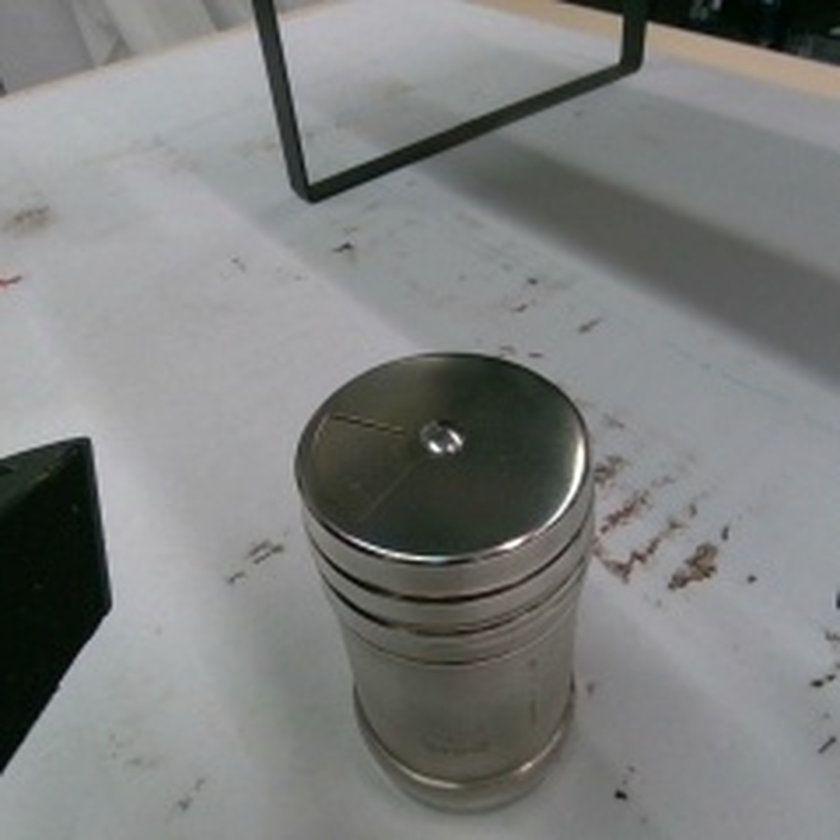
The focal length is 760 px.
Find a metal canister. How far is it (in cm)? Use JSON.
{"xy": [442, 463], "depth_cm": 10.0}
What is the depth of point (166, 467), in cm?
21.9
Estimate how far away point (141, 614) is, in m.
0.183
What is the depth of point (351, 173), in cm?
33.8
